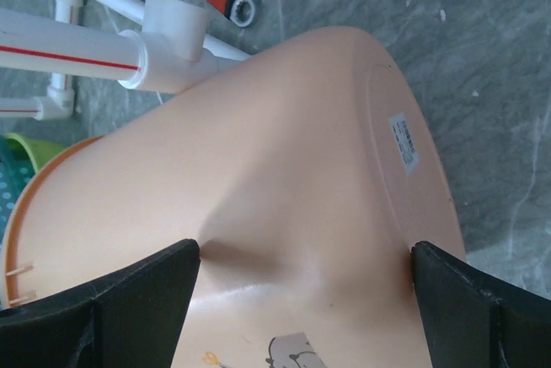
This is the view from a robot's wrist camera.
Going 0.9 centimetres along the direction the fingers point: short of the container at pixel (279, 166) still? Answer yes or no.
=> yes
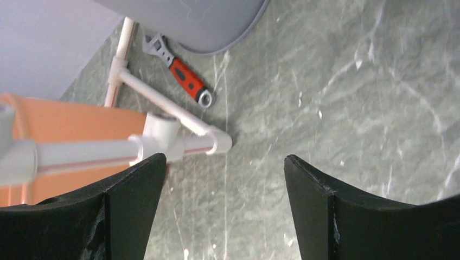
Going 20 centimetres along the direction the fingers point: short of the bucket at pixel (50, 121) still? Answer yes or no.
=> no
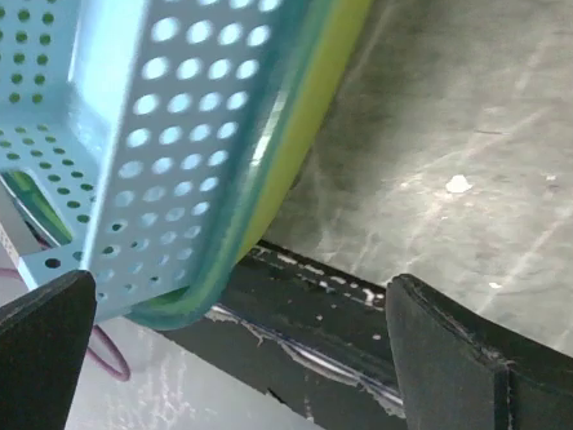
Going 10 centimetres along the direction the fingers point: short of the basket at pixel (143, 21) still? Answer yes or no.
=> no
